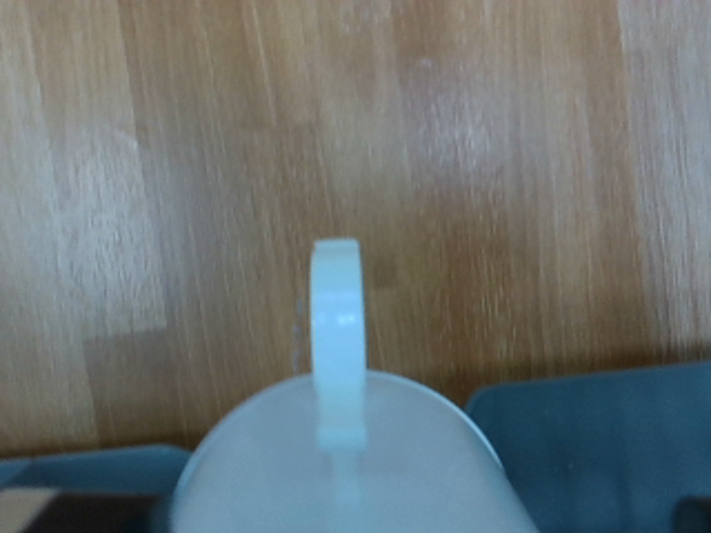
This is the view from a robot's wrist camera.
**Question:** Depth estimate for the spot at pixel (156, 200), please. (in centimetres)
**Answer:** about 20.9 cm

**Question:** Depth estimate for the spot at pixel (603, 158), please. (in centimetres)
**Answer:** about 20.5 cm

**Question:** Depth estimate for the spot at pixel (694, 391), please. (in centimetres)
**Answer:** about 19.1 cm

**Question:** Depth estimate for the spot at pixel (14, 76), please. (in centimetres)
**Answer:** about 20.7 cm

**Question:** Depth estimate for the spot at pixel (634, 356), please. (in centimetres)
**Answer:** about 21.0 cm

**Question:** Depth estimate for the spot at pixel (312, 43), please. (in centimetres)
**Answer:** about 20.4 cm

